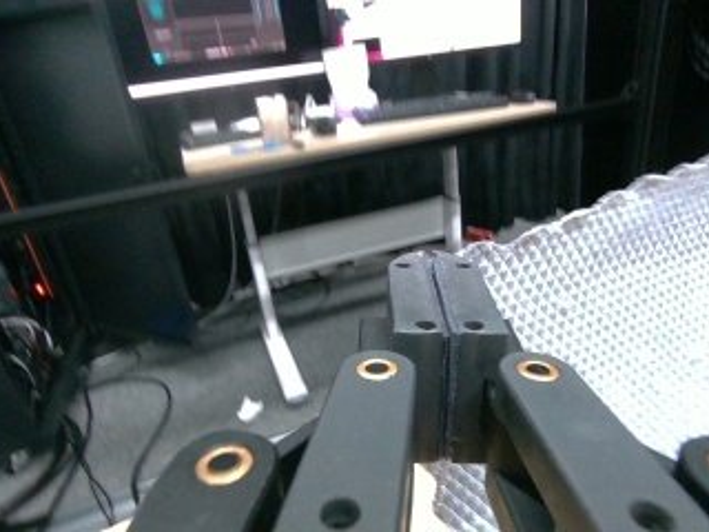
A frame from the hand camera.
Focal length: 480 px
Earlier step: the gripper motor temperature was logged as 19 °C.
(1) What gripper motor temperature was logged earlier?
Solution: 19 °C
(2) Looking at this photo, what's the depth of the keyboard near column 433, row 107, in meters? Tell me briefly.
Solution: Its depth is about 1.35 metres.
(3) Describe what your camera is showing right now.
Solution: My closed dark gripper is in the foreground beside a shiny, silvery textured sheet, with a cluttered desk, screens and dark curtains behind it.
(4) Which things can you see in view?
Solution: I can see a gripper, a silvery textured sheet, a desk, screens, a keyboard, cables and dark curtains.
